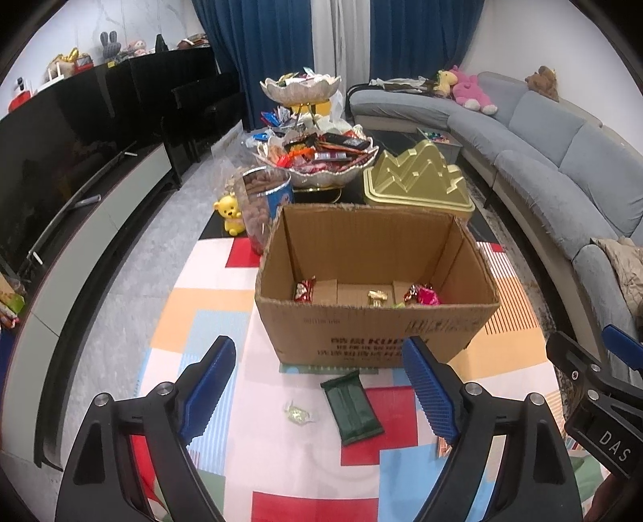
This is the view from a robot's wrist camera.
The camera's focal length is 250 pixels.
point [501, 279] camera depth: 395 millimetres.
point [117, 257] z-depth: 1095 millimetres.
larger camera distance point [122, 205] or point [148, 184]: Point [148, 184].
point [444, 133] depth (from camera): 1503 millimetres.
